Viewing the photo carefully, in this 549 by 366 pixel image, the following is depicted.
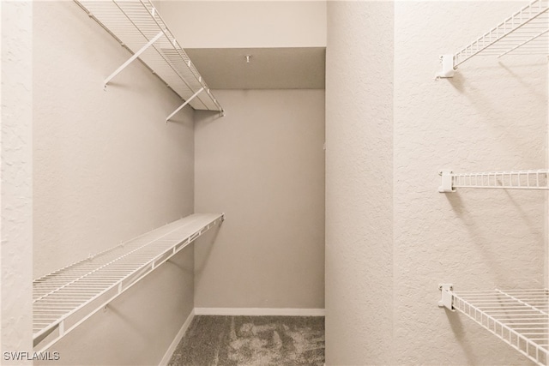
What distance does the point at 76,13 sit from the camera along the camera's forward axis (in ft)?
3.35

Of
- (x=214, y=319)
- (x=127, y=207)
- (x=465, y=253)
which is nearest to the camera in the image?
(x=465, y=253)

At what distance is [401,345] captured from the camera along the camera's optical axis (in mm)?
825

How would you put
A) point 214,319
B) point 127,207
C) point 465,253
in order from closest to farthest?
point 465,253, point 127,207, point 214,319

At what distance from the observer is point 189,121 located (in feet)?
8.14

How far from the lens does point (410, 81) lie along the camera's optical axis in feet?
2.67

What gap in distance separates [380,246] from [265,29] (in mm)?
1484

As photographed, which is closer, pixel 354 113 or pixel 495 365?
pixel 495 365

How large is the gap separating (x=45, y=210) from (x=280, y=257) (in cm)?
199

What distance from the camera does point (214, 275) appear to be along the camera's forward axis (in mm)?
2660

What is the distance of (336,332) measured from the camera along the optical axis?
1460 mm

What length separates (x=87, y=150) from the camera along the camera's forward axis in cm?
109

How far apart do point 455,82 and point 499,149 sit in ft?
0.71

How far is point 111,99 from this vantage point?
1.25 metres

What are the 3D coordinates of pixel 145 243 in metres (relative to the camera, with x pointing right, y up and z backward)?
(-0.60, -0.28, -1.38)

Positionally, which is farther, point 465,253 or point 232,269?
point 232,269

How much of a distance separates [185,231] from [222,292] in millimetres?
1226

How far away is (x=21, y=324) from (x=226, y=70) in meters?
2.01

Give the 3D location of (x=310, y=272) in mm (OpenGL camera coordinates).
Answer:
(315, -790, -2623)

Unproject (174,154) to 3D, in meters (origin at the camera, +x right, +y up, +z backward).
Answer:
(-0.71, 0.20, -2.12)

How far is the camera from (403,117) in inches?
32.1

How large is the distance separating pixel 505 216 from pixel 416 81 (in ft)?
1.44

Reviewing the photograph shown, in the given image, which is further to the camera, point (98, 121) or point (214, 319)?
point (214, 319)
